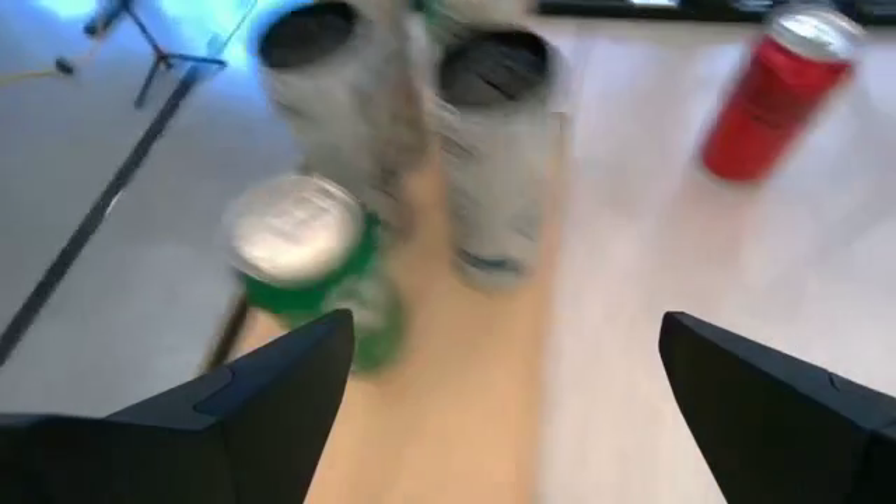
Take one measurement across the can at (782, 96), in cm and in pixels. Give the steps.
Physical span: about 5.4 cm
Edge pixels: (742, 75), (814, 113)
Span in pixels = sqrt((814 - 742)^2 + (113 - 75)^2) = 81 px
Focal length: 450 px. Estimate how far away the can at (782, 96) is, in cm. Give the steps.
Distance = focal length * physical span / span in pixels = 450 * 5.4 / 81 = 30.0 cm
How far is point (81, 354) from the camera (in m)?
1.207
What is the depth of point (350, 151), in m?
0.234
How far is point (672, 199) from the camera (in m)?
0.387
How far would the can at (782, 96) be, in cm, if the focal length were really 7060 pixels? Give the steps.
Distance = focal length * physical span / span in pixels = 7060 * 5.4 / 81 = 470.7 cm
